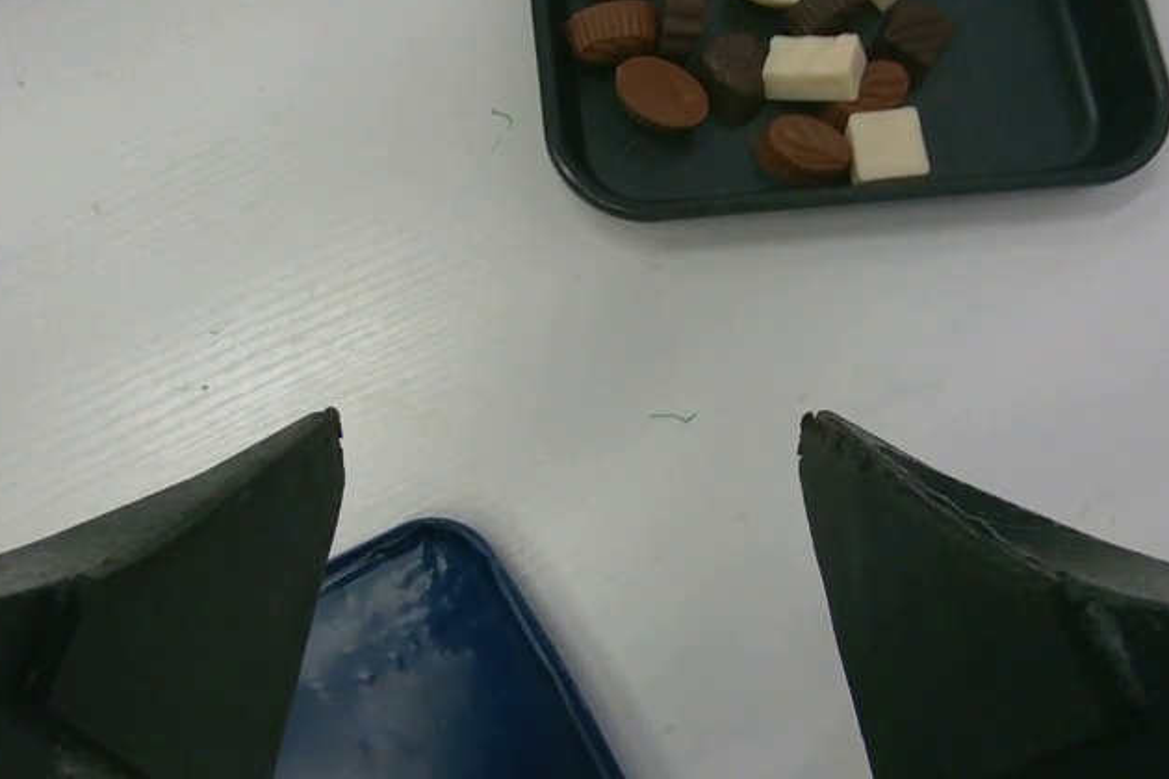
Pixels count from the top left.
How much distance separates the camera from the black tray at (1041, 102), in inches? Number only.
12.8
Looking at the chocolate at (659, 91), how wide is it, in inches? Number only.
1.0
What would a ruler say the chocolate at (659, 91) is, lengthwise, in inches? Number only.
1.5
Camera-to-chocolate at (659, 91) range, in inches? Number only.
11.9
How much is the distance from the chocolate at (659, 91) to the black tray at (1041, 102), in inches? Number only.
6.3
